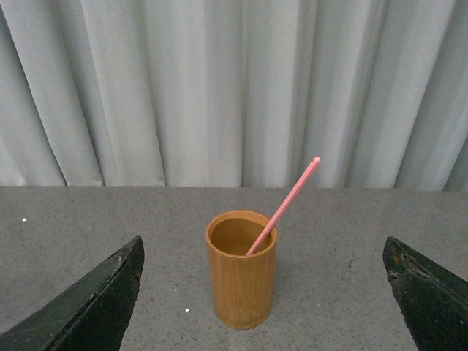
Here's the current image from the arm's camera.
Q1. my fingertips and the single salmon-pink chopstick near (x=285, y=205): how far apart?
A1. 22.3 cm

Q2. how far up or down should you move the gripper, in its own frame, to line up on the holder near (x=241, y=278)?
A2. down 18.2 cm

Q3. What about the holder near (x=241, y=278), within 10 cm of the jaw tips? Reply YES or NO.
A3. NO

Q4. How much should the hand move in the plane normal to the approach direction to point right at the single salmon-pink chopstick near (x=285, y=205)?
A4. right 4.7 cm, down 11.5 cm

